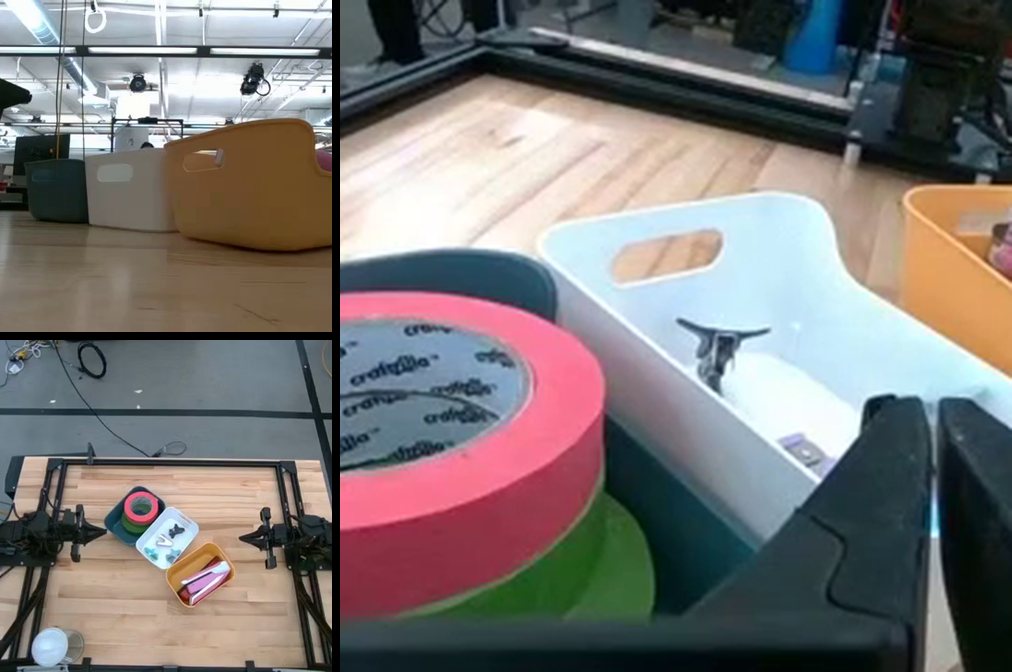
- If I'm looking through this camera, how far away is the surface at [954, 292] (centimeters)? No need to be exact.
- 39 centimetres
- Looking at this photo, what's the depth of the green roll at [553, 575] (centimeters)? No need to be exact.
- 24 centimetres
- Where along the depth axis is the surface at [851, 525], counting from the camera (centimeters)? No need to be exact.
- 7 centimetres
- How far does the camera sit from the surface at [770, 575] (centimeters)? No need to be exact.
- 7 centimetres
- How far off is the surface at [753, 99] from whoever took this picture (centimeters)? No need to be exact.
- 78 centimetres
- Of the surface at [730, 45] and the surface at [893, 269], which is a longer way from the camera?
- the surface at [730, 45]
- depth from camera for the surface at [996, 101]
(Unit: centimeters) No need to be exact.
- 71 centimetres
